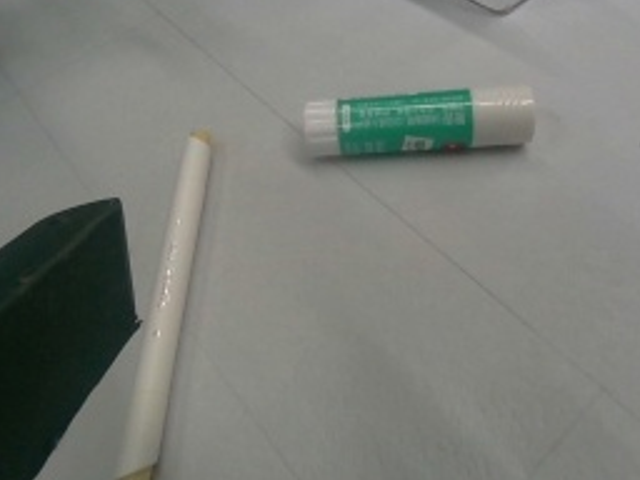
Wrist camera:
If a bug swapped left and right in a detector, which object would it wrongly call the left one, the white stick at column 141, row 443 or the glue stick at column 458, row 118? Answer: the glue stick
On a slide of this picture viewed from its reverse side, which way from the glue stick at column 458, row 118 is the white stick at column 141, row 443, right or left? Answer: right
